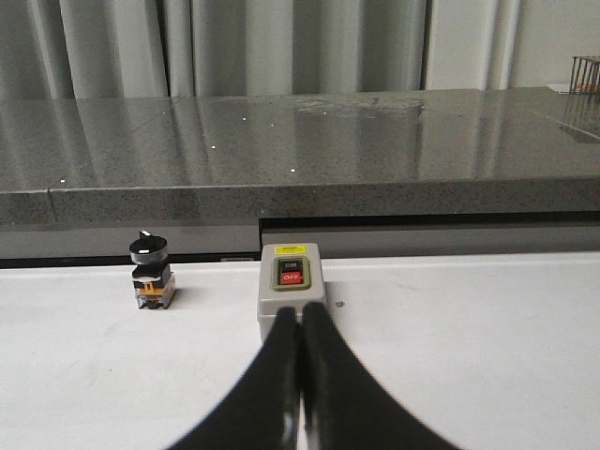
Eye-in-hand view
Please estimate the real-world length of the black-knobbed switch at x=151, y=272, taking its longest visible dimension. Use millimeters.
74 mm

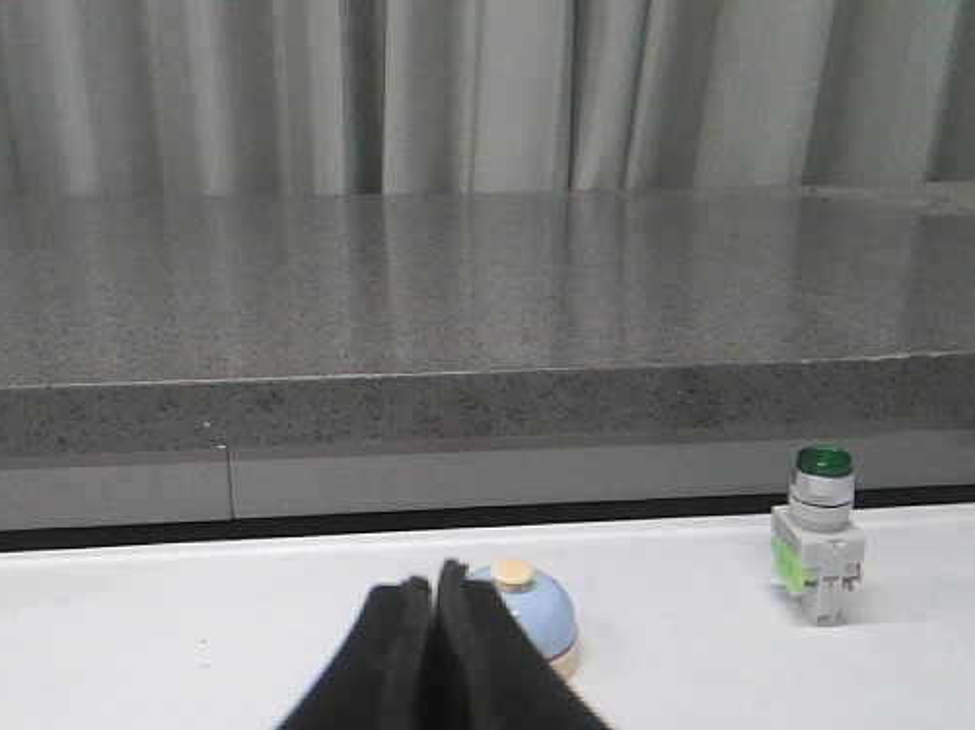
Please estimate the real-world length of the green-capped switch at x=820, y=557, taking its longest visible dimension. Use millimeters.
85 mm

